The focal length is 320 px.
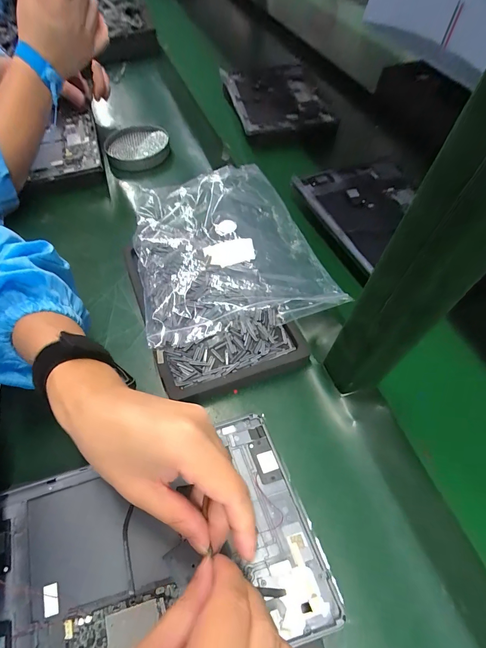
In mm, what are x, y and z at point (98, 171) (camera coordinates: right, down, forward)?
(-242, -237, 542)

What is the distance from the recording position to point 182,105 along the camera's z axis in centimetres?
70.6

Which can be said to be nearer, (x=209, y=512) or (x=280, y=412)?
(x=209, y=512)

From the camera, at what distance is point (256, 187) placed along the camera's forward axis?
1.669ft

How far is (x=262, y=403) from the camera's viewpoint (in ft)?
1.067

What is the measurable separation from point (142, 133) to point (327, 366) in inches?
21.10

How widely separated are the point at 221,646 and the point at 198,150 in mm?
680

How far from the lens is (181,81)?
29.45 inches

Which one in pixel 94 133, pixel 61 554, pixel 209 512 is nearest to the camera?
pixel 209 512

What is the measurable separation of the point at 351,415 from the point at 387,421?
0.032 m

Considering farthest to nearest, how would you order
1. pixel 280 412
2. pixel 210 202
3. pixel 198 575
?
pixel 210 202
pixel 280 412
pixel 198 575

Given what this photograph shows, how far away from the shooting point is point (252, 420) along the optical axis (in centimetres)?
28.3

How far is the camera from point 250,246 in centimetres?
43.3

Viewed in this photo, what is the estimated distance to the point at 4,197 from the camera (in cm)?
45.2

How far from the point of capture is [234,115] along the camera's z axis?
0.684 metres

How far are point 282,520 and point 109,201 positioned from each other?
0.526 m

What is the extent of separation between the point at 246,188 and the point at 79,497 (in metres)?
0.466

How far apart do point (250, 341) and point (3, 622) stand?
31.6cm

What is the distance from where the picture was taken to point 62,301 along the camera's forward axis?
253 mm

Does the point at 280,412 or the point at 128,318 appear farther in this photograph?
the point at 128,318

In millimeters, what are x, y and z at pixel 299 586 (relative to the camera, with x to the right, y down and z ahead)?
(40, 192, 205)

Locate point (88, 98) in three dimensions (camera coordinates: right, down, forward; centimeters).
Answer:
(-29.1, -39.6, 63.1)
